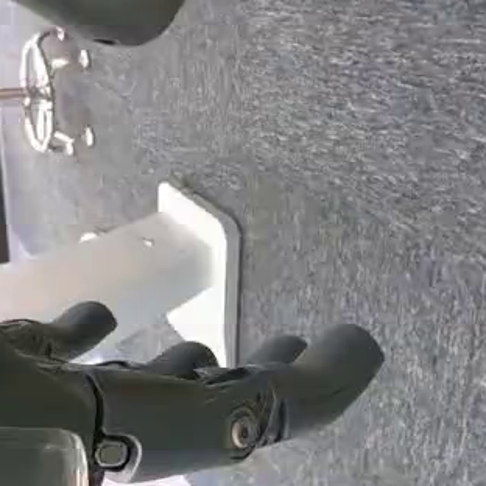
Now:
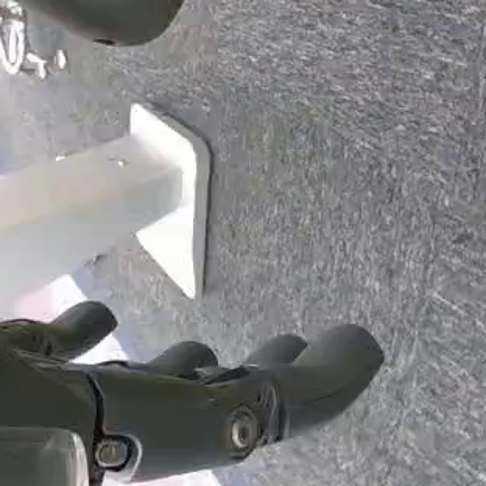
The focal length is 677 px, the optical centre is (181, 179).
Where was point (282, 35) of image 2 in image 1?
[311, 114]
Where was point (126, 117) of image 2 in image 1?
[154, 195]
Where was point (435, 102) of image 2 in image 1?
[472, 182]
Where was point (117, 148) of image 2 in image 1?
[145, 227]
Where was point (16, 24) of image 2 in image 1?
[44, 103]
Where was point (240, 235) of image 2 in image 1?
[273, 317]
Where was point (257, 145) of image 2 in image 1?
[288, 225]
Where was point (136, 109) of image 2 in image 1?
[164, 188]
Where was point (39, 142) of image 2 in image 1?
[67, 219]
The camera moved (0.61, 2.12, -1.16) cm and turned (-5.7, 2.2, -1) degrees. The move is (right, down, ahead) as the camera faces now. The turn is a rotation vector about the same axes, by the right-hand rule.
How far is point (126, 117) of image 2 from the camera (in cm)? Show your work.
Match in image 1: (154, 195)
Lens distortion: small
Corrected for the turn = (154, 195) rotated by (5.7, -2.2, 1) degrees = (128, 127)
Disparity in y = 127 − 117 = 10 px
Pixels from centre = 127 − 179 = -52 px
Depth = (focal length × move down − pixels from centre × move ahead) ÷ disparity = (677 × 2.12 − (-52) × (-1.16)) ÷ 10 = (1435.24 − 60.32) ÷ 10 = 1374.92 ÷ 10 = 137.5 cm
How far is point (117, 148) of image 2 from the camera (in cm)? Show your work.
Match in image 1: (145, 227)
Lens distortion: small
Corrected for the turn = (145, 227) rotated by (5.7, -2.2, 1) degrees = (119, 159)
Disparity in y = 159 − 148 = 11 px
Pixels from centre = 159 − 179 = -20 px
Depth = (focal length × move down − pixels from centre × move ahead) ÷ disparity = (677 × 2.12 − (-20) × (-1.16)) ÷ 11 = (1435.24 − 23.2) ÷ 11 = 1412.04 ÷ 11 = 128.4 cm
